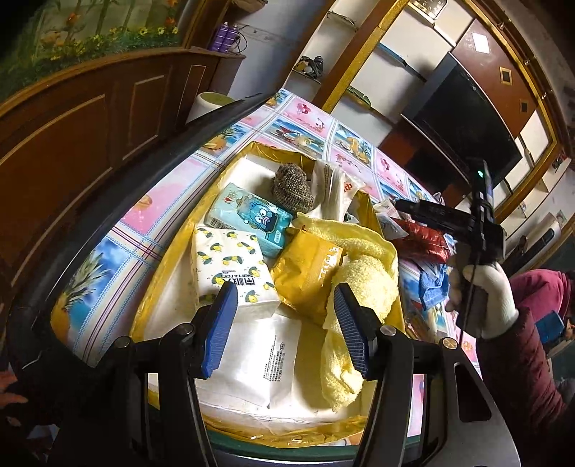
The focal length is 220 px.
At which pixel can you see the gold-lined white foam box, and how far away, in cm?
(173, 298), 13.8 cm

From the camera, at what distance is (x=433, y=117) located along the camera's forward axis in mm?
1169

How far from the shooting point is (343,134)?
55.8 centimetres

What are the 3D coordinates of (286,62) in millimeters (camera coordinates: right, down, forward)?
(12, -1252, 1251)

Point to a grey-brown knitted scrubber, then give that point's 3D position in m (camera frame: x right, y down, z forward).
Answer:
(293, 187), at (0.009, -0.050, 0.227)

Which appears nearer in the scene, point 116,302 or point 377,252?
point 116,302

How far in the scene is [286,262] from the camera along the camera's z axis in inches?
7.35

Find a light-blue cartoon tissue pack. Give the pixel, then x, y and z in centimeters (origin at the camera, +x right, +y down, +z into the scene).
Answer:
(252, 219), at (-3.0, -1.4, 20.4)

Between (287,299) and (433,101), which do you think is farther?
(433,101)

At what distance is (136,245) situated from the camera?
0.152m

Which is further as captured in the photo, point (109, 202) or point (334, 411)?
point (109, 202)

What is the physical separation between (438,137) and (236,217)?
1.770m

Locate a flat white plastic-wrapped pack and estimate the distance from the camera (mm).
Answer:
(262, 363), 134 mm

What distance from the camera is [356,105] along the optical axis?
54.60 inches

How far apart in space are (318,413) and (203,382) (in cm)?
9.0

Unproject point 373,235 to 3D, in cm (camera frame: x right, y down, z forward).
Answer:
(8.6, 0.1, 20.5)

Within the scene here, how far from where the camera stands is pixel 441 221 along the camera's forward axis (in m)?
0.222

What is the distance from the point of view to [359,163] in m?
0.513

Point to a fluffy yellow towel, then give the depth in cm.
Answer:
(363, 284), 15.8 cm

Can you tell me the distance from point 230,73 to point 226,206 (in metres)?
1.612

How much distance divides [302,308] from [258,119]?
39.0 centimetres

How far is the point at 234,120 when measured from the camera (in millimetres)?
362

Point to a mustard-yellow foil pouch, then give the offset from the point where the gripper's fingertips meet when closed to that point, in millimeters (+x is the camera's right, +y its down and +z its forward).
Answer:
(309,266), offset (21, -9, 53)
